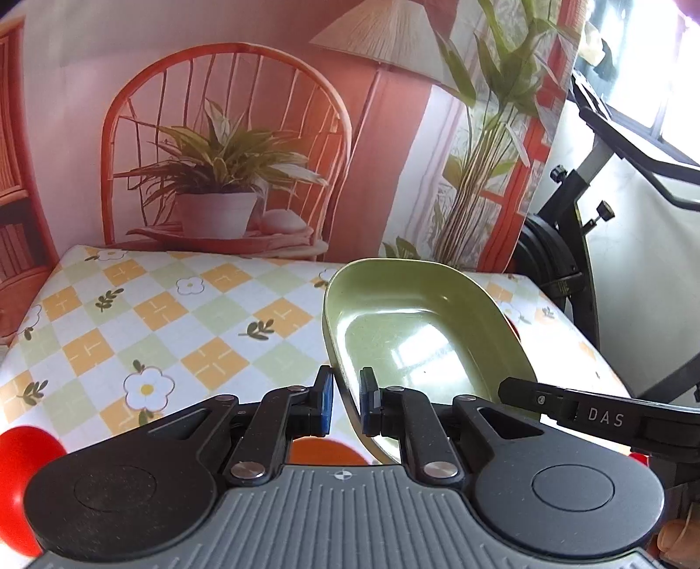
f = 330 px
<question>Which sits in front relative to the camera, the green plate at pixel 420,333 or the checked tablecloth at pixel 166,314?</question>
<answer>the green plate</answer>
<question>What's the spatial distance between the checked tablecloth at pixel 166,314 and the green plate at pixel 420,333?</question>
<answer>approx. 315 millimeters</answer>
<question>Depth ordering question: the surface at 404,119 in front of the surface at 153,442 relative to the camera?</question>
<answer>no</answer>
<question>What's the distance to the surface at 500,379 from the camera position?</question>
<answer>approx. 198 millimeters</answer>
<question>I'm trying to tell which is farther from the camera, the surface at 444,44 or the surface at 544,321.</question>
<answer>the surface at 544,321</answer>
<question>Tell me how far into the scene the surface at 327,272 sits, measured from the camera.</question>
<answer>approx. 516 millimeters</answer>
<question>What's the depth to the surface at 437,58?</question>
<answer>approx. 430 millimeters</answer>
